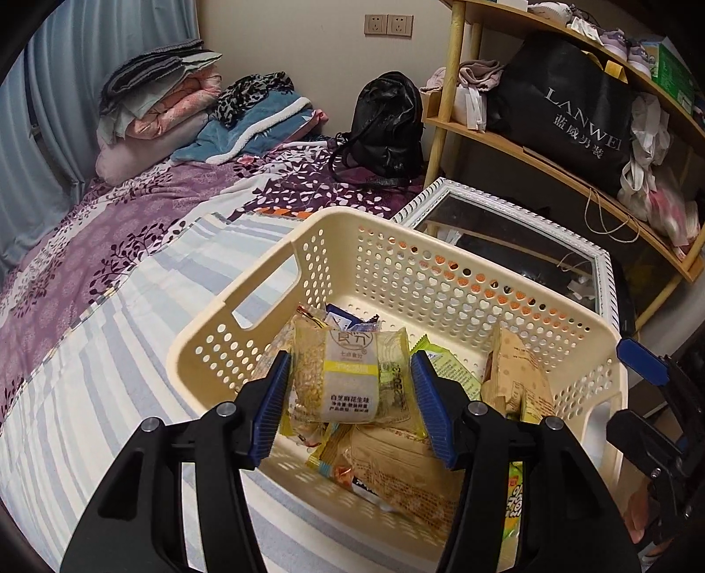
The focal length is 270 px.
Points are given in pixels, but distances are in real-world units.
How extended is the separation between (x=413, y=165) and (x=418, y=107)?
0.17 meters

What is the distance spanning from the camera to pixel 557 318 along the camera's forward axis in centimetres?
17.0

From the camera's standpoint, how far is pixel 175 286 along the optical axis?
0.34m

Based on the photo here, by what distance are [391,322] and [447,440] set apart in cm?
20.9

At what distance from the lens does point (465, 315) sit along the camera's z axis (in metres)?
0.22

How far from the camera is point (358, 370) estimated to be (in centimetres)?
10.1

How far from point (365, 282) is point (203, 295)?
0.689ft

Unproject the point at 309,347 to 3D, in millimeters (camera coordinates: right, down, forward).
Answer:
(-16, 23, 108)

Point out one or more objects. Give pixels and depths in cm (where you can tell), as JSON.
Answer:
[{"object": "cream perforated basket", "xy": [440, 273], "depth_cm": 21.3}, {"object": "striped blue-white cover", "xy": [110, 352]}, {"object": "wooden shelf", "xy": [506, 144], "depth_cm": 44.5}, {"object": "clear yellow snack packet", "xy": [350, 375]}, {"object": "purple floral quilt", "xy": [131, 211], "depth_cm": 63.0}]

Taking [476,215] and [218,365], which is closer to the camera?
[218,365]

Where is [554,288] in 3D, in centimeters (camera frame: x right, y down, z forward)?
(30.7, -0.1, 32.3)

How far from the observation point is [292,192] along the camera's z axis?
644 millimetres

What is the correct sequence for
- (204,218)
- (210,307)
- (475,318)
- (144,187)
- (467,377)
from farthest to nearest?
(144,187)
(204,218)
(475,318)
(467,377)
(210,307)

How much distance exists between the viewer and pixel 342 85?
31.52 inches

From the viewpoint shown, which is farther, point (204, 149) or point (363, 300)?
point (204, 149)

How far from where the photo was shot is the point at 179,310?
29.9cm

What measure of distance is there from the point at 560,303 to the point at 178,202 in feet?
2.76

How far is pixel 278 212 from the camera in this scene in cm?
46.5
